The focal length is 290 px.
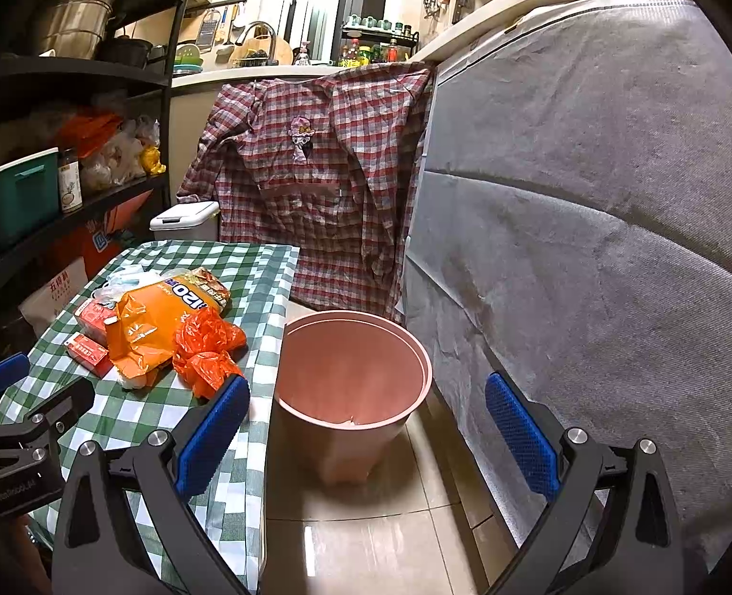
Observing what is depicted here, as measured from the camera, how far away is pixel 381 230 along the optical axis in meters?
0.710

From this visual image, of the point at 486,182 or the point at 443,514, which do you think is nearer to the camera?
the point at 486,182

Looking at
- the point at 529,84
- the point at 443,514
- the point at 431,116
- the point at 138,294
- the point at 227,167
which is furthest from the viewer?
the point at 227,167

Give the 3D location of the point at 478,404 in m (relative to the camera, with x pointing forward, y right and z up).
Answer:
(0.341, 0.145, -0.138)

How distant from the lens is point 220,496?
0.186 m

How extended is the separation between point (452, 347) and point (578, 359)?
24.7 centimetres

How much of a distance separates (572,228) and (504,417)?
196 mm

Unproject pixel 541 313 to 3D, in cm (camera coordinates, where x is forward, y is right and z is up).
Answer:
(24.5, 16.8, -1.6)

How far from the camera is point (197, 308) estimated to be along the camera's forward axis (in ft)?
1.194

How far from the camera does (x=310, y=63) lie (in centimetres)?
116.7

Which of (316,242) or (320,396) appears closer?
(320,396)

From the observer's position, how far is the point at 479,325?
1.197 ft

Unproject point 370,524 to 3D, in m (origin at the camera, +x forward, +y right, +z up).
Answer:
(0.417, 0.008, -0.413)

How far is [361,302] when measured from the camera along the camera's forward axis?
90.8 cm

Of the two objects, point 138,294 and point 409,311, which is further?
point 409,311

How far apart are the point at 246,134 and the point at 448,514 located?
45.66 inches

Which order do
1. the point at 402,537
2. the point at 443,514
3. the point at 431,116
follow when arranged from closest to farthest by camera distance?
the point at 402,537 < the point at 443,514 < the point at 431,116

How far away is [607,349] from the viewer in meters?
0.161

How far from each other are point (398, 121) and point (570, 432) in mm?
661

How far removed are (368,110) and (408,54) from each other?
2.942ft

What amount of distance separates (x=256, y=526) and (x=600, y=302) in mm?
322

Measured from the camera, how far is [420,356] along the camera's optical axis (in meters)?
0.449

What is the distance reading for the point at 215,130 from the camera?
75.7cm
